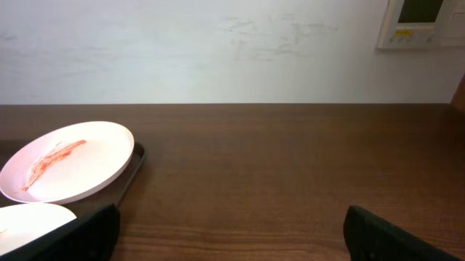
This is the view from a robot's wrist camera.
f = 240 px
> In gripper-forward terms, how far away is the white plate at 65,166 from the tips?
Something like 24.3 cm.
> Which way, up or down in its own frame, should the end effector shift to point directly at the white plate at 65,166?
Move down.
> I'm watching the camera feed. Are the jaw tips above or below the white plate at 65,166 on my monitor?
The jaw tips appear below the white plate at 65,166 in the photo.
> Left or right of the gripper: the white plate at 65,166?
Left.
